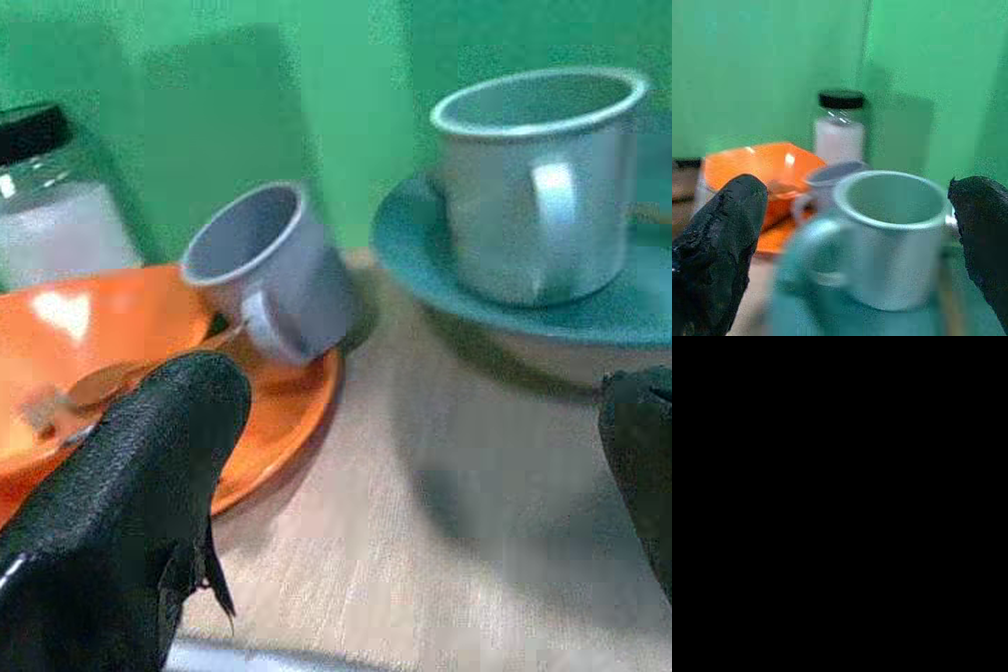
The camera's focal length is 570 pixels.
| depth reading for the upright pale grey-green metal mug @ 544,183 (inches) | 7.4 |
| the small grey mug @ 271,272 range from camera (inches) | 10.8 |
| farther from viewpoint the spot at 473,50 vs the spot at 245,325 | spot at 473,50 |
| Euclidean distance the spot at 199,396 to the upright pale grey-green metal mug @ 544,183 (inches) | 5.9 |
